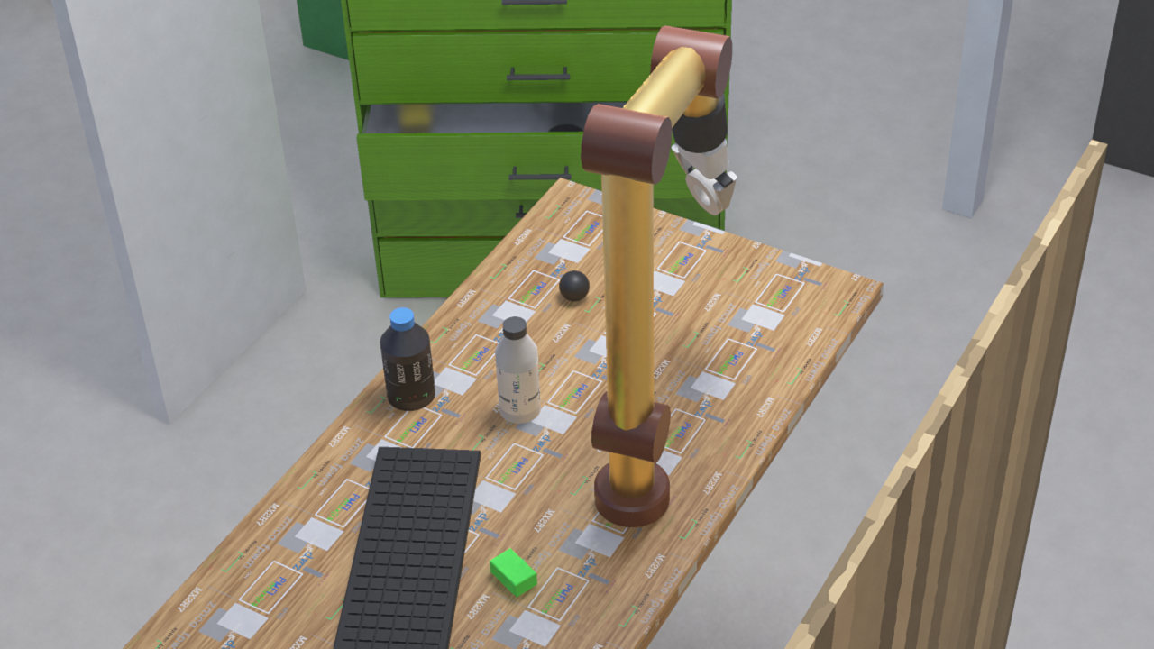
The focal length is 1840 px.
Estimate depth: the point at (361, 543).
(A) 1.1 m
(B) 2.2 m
B

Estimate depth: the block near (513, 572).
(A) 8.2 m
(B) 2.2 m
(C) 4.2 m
B

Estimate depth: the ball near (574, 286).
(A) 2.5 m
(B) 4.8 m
A

